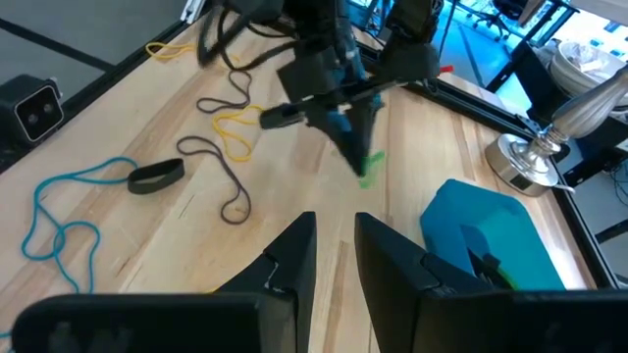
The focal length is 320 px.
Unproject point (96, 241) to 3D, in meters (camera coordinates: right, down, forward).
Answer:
(-0.185, 0.058, 0.271)

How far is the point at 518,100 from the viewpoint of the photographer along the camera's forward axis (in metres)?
1.313

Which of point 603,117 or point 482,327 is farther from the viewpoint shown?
point 603,117

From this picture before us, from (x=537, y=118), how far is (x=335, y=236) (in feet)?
3.770

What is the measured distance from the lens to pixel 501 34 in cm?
448.2

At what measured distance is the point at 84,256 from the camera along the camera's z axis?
0.260 m

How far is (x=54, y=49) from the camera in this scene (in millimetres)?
1533

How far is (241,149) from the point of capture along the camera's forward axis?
396 mm

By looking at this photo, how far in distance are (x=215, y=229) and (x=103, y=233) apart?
0.095 m

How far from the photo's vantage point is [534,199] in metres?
0.562

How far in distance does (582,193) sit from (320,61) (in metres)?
2.977

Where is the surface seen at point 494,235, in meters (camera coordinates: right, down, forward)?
(0.248, 0.084, 0.433)

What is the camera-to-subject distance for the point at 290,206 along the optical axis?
1.204 ft

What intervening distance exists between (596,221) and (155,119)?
2.870m

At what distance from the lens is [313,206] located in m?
0.379

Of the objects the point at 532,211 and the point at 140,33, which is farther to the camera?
the point at 140,33

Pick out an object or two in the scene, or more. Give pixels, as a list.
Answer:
- green rubber band [371,169]

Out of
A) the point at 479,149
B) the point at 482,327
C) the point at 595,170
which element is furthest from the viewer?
the point at 595,170
